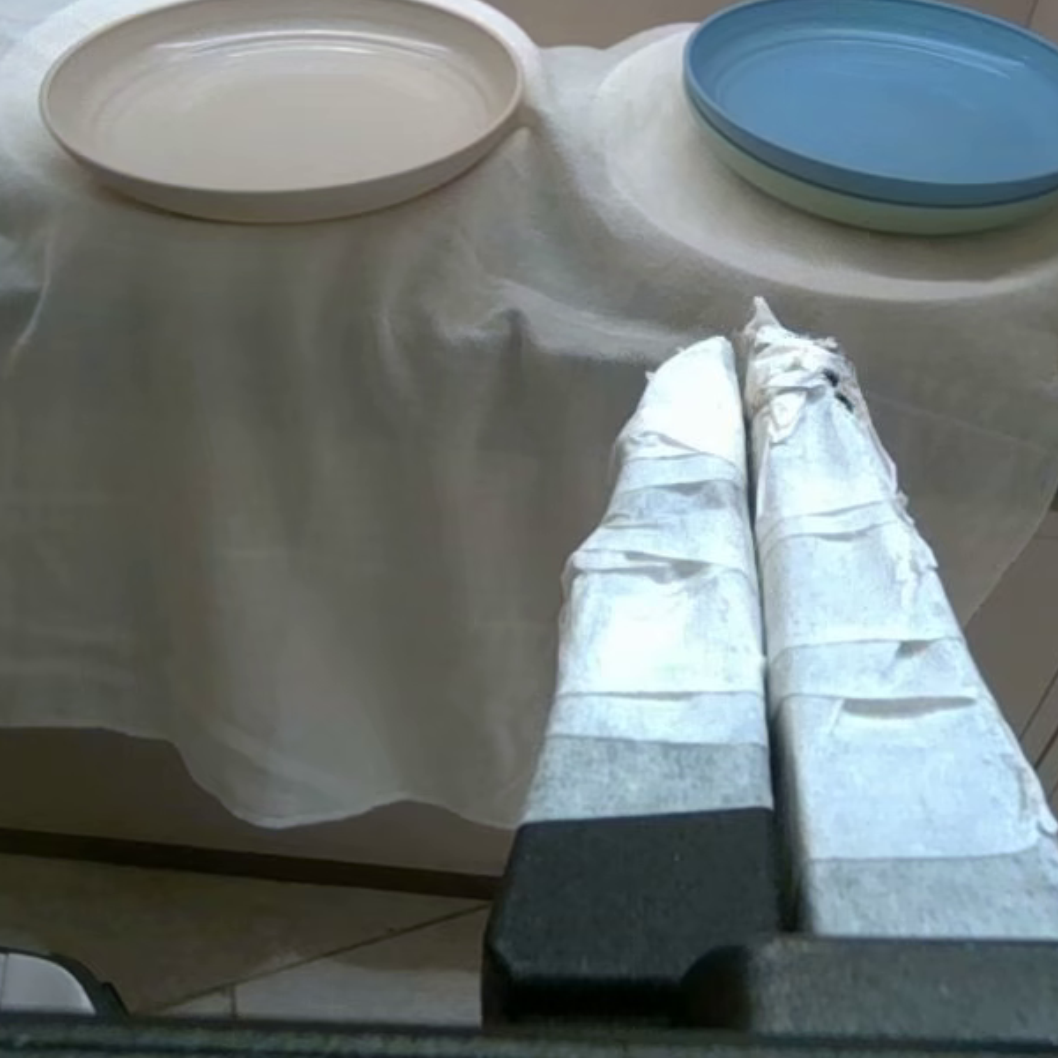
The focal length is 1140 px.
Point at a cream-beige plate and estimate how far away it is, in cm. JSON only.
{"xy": [270, 108], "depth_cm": 49.4}
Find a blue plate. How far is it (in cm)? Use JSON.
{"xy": [891, 94], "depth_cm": 54.6}
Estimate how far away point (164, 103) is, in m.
0.488
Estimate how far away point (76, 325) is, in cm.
44.0
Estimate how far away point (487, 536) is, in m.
0.476
